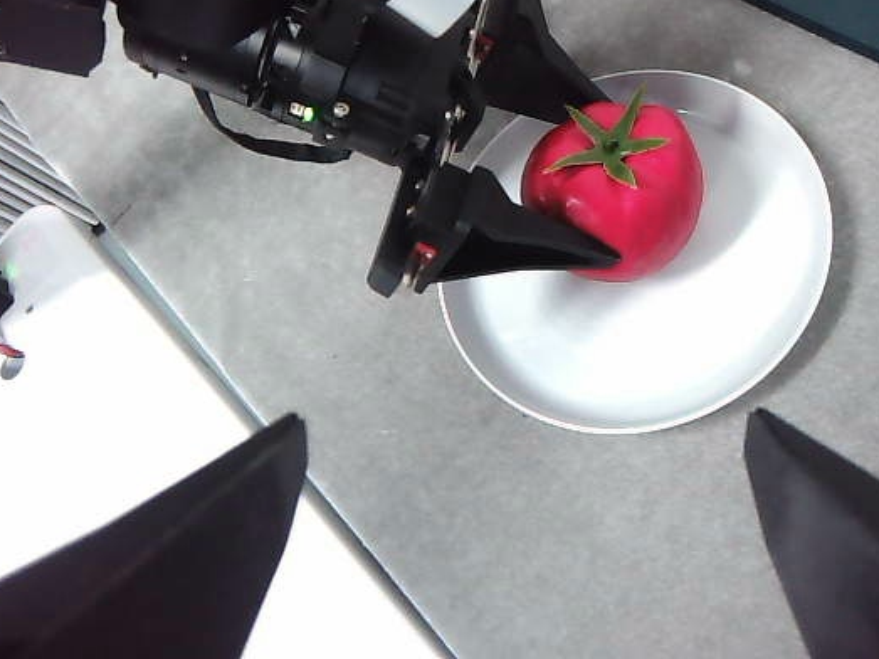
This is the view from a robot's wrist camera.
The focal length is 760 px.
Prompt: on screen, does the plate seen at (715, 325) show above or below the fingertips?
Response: Above

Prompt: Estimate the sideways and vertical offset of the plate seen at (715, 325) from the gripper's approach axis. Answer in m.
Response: 0.084 meters right, 0.080 meters down

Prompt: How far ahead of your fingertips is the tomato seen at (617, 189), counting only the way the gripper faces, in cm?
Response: 18.7 centimeters

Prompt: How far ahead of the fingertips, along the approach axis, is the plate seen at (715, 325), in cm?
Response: 19.8 centimeters

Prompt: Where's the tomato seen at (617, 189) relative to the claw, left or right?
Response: Right

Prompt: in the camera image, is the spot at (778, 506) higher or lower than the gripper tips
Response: Lower

